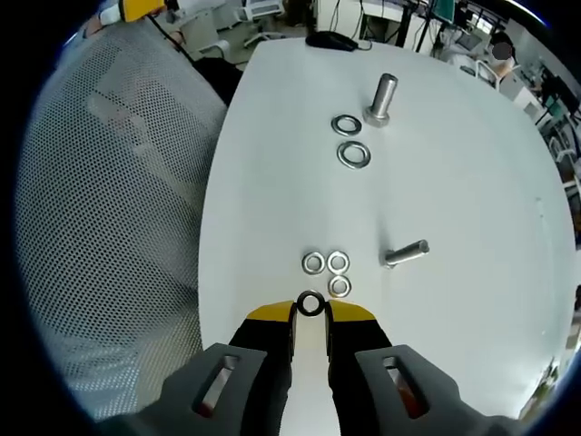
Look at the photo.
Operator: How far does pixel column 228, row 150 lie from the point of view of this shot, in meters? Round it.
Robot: 0.20
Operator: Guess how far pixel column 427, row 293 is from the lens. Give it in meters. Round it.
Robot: 0.14
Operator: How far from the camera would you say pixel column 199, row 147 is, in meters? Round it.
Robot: 0.21
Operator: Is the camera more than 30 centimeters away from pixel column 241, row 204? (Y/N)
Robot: N
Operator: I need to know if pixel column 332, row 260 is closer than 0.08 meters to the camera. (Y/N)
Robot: N
